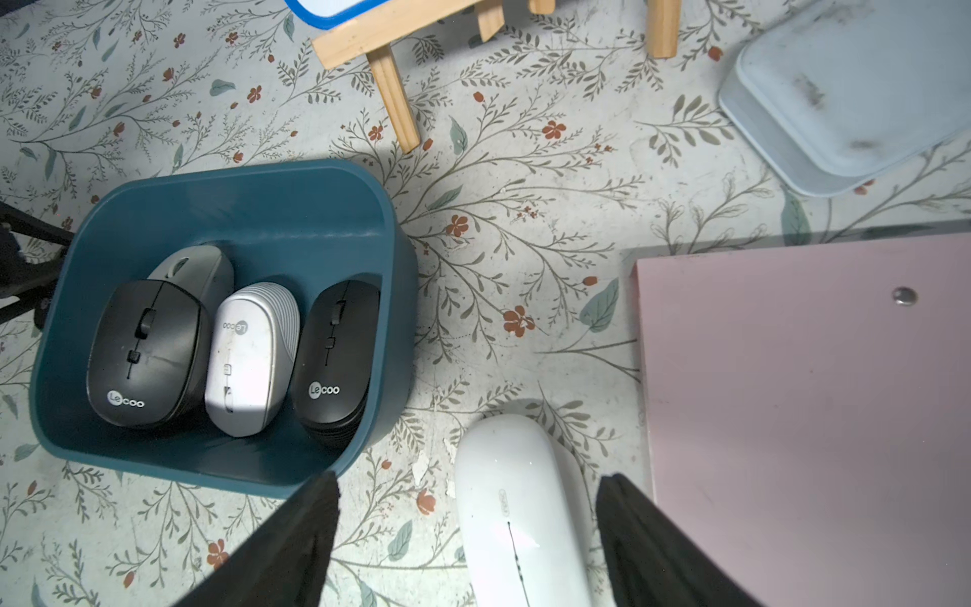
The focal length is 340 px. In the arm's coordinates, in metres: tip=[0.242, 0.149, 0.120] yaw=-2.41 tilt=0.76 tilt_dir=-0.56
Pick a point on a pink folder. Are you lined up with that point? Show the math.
Pink folder: at (807, 382)
Going straight down, the gripper lands at: (514, 447)
Gap right in the image ≈ 0.137 m
Gap up in the image ≈ 0.031 m
Image right, in the arm's axes = (cos(yaw), sin(yaw)) = (cos(-2.41), sin(-2.41)) = (-0.744, -0.668)
Image up, in the arm's axes = (-sin(yaw), cos(yaw)) = (0.668, -0.744)
Move = gap right · image right + gap up · image up = 0.137 · (-0.744, -0.668) + 0.031 · (0.668, -0.744) = (-0.081, -0.115) m
Goal = tip + move = (0.242, 0.149) + (-0.081, -0.115) = (0.161, 0.034) m
Length of the move = √((-0.081)² + (-0.115)²) = 0.141 m
Lined up (within 0.02 m)? 0.141 ≥ 0.02, so no
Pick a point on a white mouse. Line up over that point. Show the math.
White mouse: at (524, 511)
Going straight down, the gripper lands at: (514, 447)
Gap right in the image ≈ 0.005 m
Gap up in the image ≈ -0.026 m
Image right, in the arm's axes = (cos(yaw), sin(yaw)) = (cos(-2.41), sin(-2.41)) = (-0.744, -0.668)
Image up, in the arm's axes = (-sin(yaw), cos(yaw)) = (0.668, -0.744)
Move = gap right · image right + gap up · image up = 0.005 · (-0.744, -0.668) + (-0.026) · (0.668, -0.744) = (-0.021, 0.016) m
Goal = tip + move = (0.242, 0.149) + (-0.021, 0.016) = (0.221, 0.165) m
Length of the move = √((-0.021)² + 0.016²) = 0.026 m
Already lined up (within 0.02 m)? 0.026 ≥ 0.02, so no
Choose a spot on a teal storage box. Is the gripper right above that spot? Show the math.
Teal storage box: at (301, 222)
Going straight down, the gripper lands at: (514, 447)
Gap right in the image ≈ -0.159 m
Gap up in the image ≈ 0.140 m
Image right, in the arm's axes = (cos(yaw), sin(yaw)) = (cos(-2.41), sin(-2.41)) = (-0.744, -0.668)
Image up, in the arm's axes = (-sin(yaw), cos(yaw)) = (0.668, -0.744)
Move = gap right · image right + gap up · image up = -0.159 · (-0.744, -0.668) + 0.140 · (0.668, -0.744) = (0.212, 0.002) m
Goal = tip + move = (0.242, 0.149) + (0.212, 0.002) = (0.454, 0.151) m
Length of the move = √(0.212² + 0.002²) = 0.212 m
Lined up (within 0.02 m)? 0.212 ≥ 0.02, so no
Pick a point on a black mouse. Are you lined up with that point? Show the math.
Black mouse: at (335, 350)
Going straight down, the gripper lands at: (514, 447)
Gap right in the image ≈ -0.107 m
Gap up in the image ≈ 0.047 m
Image right, in the arm's axes = (cos(yaw), sin(yaw)) = (cos(-2.41), sin(-2.41)) = (-0.744, -0.668)
Image up, in the arm's axes = (-sin(yaw), cos(yaw)) = (0.668, -0.744)
Move = gap right · image right + gap up · image up = -0.107 · (-0.744, -0.668) + 0.047 · (0.668, -0.744) = (0.111, 0.037) m
Goal = tip + move = (0.242, 0.149) + (0.111, 0.037) = (0.353, 0.186) m
Length of the move = √(0.111² + 0.037²) = 0.117 m
Lined up (within 0.02 m)? 0.117 ≥ 0.02, so no
